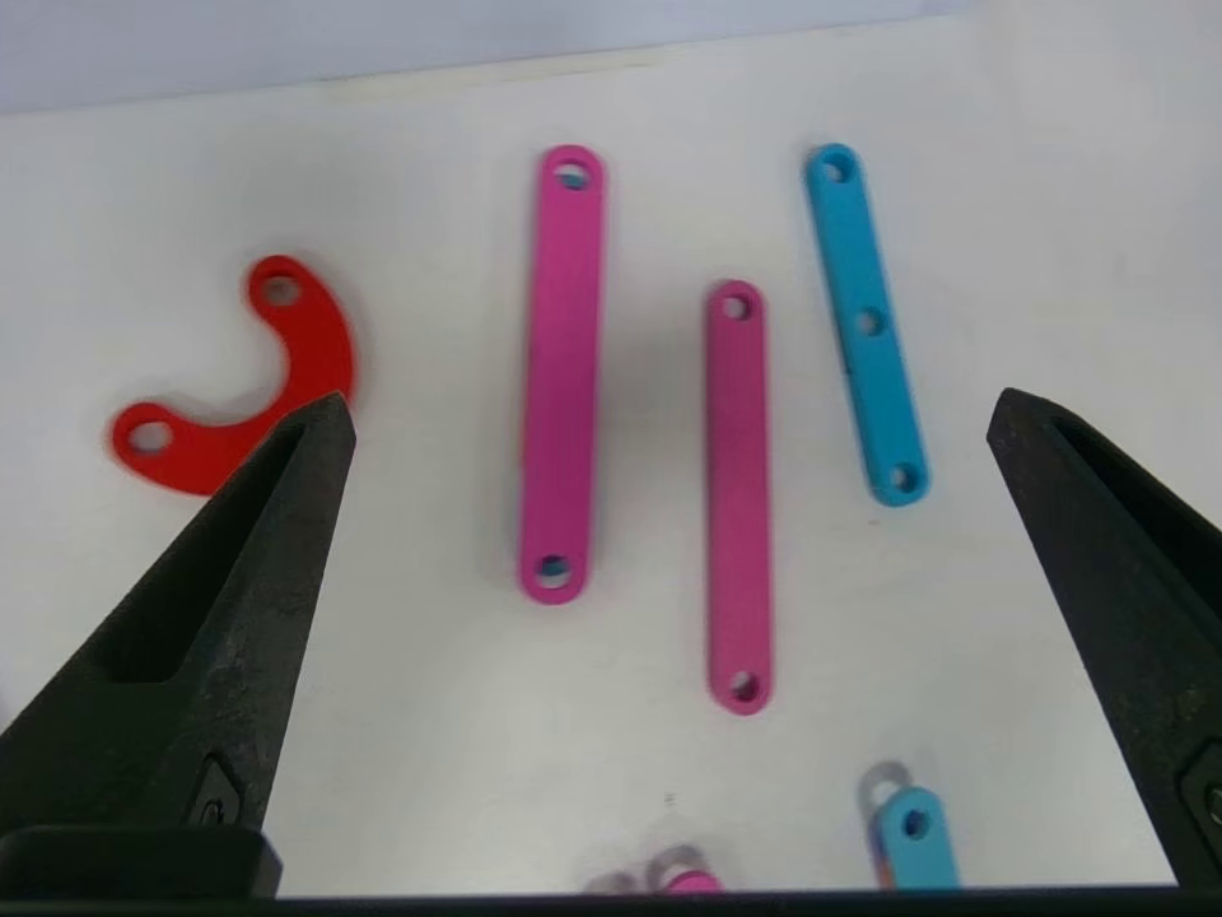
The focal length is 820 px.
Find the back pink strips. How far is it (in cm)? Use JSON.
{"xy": [736, 492], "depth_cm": 24.3}
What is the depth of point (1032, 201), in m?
0.294
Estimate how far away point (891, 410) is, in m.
0.260
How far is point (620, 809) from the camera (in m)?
0.231
